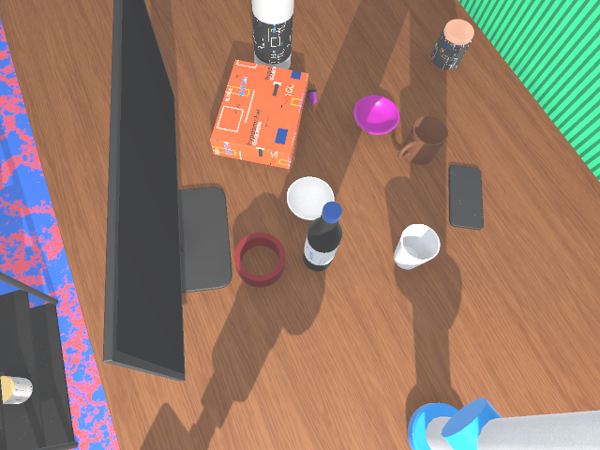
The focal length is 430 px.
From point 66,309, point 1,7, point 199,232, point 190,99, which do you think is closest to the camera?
point 199,232

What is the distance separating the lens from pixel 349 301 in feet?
2.790

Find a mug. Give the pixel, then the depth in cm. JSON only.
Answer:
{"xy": [427, 133], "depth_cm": 98.5}

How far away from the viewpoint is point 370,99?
1.016 metres

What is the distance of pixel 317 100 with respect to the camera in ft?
3.337

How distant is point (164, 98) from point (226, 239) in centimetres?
28.9

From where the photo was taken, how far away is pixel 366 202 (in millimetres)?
936

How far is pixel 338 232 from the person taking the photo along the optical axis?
73.1 centimetres

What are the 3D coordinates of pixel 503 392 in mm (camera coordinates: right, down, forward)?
(378, 310, 803)

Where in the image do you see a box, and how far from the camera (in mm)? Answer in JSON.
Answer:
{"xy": [260, 114], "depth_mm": 933}

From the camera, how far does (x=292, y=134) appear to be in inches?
36.17

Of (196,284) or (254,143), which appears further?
(254,143)

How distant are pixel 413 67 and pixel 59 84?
0.849 meters

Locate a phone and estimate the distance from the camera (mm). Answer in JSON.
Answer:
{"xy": [465, 197], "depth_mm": 946}

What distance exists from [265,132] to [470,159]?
47.1 cm

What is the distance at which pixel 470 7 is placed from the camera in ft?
3.807

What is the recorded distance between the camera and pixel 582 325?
0.861m

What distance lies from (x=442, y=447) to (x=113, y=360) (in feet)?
1.752

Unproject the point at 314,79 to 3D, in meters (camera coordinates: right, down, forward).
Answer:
(0.035, -0.355, 1.054)

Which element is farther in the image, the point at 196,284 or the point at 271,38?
the point at 271,38
